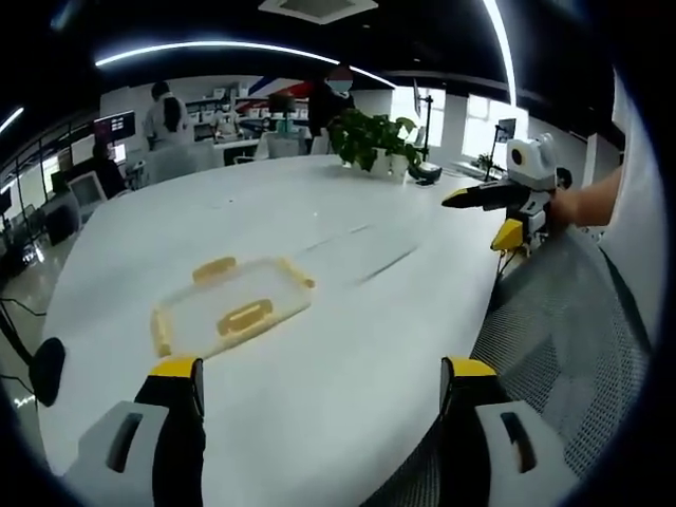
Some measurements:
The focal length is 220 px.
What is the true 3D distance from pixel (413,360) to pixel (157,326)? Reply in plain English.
roughly 28.4 cm
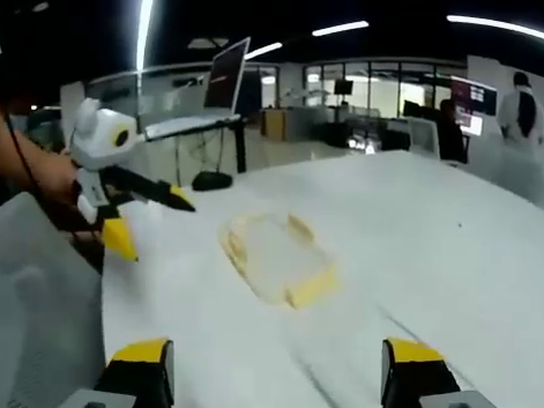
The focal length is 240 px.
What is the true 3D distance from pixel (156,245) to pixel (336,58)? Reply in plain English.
roughly 612.8 cm
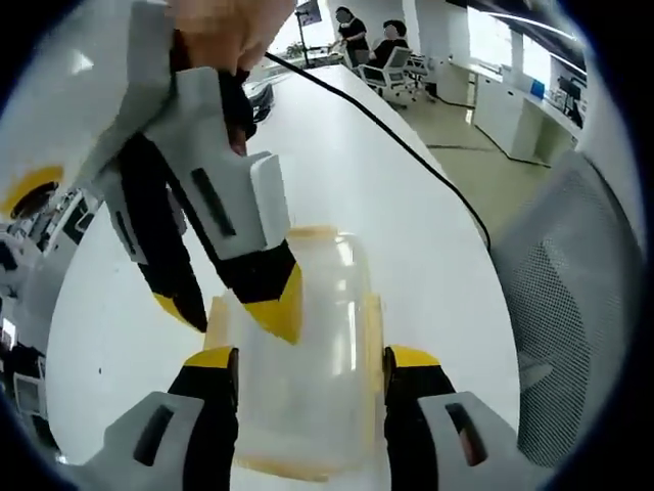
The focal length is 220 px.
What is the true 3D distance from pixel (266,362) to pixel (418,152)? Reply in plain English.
roughly 39.3 cm
